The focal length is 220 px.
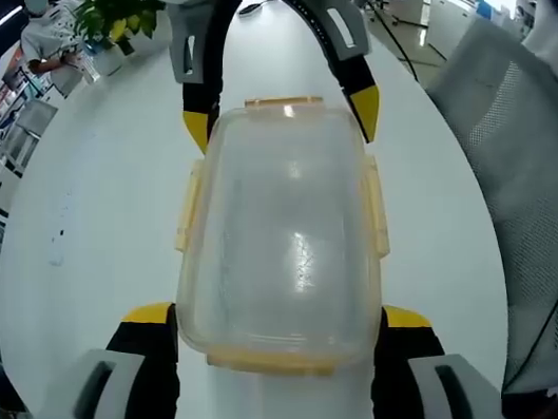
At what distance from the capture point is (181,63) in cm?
11.6

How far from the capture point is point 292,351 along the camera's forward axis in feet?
0.33

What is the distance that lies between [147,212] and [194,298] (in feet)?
0.50

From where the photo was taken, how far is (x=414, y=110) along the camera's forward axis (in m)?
0.24

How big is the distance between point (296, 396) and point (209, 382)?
0.245 feet

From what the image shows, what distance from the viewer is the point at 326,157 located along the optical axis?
15.0 cm

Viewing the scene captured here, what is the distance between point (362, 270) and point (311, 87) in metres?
0.26

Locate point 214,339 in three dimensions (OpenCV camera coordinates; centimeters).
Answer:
(-3.6, 7.3, 10.6)

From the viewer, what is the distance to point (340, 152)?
150 millimetres

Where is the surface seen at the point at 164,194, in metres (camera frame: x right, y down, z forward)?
(-0.130, -0.016, 0.229)

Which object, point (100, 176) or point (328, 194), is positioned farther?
point (100, 176)

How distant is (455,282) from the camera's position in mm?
149

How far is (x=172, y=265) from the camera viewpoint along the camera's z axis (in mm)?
193

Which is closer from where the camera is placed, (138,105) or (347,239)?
(347,239)

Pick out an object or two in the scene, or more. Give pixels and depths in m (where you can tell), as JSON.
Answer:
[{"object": "white table", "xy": [102, 217], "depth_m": 0.231}, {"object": "clear plastic container", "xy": [280, 228]}, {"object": "grey mesh chair", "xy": [535, 207]}, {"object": "potted plant", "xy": [118, 12]}]

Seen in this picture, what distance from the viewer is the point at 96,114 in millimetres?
373

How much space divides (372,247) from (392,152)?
14.0cm
